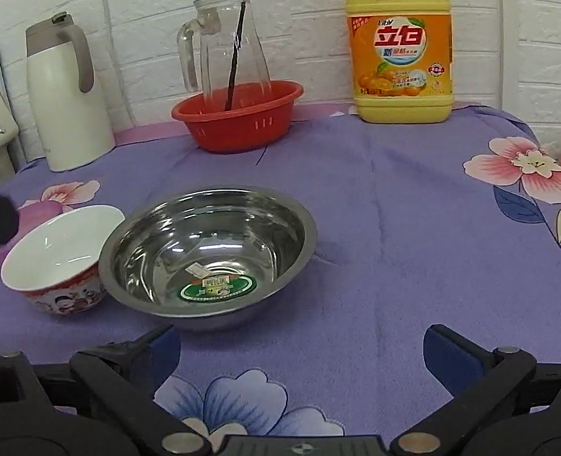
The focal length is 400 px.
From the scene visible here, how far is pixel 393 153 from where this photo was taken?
1.451 ft

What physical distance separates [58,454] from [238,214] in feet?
0.845

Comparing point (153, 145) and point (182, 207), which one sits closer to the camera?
point (182, 207)

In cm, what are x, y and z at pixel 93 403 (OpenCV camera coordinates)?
(-3.9, 3.6, 7.2)

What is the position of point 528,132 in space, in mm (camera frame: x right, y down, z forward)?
(352, -137, 483)

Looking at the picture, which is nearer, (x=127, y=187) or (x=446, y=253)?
(x=446, y=253)

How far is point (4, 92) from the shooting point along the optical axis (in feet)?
2.210

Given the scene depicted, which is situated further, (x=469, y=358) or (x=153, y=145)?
(x=153, y=145)

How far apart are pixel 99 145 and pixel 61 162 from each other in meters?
0.072

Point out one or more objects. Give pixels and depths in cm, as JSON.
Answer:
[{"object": "steel bowl", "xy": [208, 254], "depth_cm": 29.5}, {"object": "white bowl", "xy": [59, 260], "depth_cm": 31.2}]

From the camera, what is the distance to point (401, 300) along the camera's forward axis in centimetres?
24.8

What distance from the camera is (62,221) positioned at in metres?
0.318

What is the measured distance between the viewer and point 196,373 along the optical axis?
0.223 m

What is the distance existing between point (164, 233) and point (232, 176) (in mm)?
176

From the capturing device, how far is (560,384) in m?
0.070

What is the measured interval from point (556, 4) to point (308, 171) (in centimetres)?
54.0

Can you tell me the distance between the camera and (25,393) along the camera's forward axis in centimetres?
6.3

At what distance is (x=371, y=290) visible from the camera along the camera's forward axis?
0.262 metres
